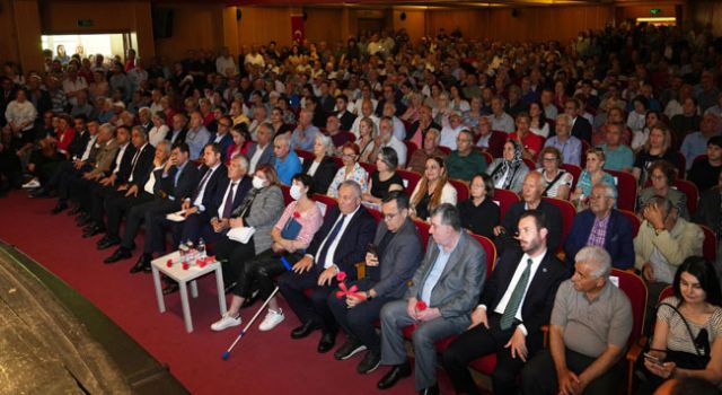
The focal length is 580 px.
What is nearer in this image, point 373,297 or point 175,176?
point 373,297

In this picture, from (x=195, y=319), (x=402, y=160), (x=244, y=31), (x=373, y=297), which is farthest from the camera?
(x=244, y=31)

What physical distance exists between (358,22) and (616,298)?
19429mm

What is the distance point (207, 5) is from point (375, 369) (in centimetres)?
1468

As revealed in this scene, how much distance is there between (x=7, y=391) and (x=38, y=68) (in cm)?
1394

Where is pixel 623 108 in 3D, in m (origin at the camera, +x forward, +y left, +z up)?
(7.45, -3.37, 1.14)

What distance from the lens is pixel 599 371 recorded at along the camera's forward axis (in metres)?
2.90

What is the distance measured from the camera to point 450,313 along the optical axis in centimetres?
346

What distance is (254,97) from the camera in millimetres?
9680

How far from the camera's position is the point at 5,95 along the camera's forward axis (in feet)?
34.8

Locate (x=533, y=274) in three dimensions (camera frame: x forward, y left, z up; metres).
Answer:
(3.36, -0.99, -0.45)

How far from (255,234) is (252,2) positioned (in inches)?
451

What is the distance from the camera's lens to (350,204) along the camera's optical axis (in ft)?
13.9

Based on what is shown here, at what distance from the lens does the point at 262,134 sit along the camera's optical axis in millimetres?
6770

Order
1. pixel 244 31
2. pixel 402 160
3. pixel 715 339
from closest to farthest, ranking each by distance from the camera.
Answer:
pixel 715 339 < pixel 402 160 < pixel 244 31

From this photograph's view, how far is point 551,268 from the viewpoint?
3320mm

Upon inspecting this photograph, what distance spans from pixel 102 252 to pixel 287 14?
1387 cm

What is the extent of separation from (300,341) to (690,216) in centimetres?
329

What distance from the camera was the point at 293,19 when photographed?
59.2 feet

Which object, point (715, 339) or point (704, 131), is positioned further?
point (704, 131)

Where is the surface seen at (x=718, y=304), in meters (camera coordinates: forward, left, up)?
(2.80, -1.72, -0.52)

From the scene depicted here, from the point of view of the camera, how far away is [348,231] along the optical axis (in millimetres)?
4262
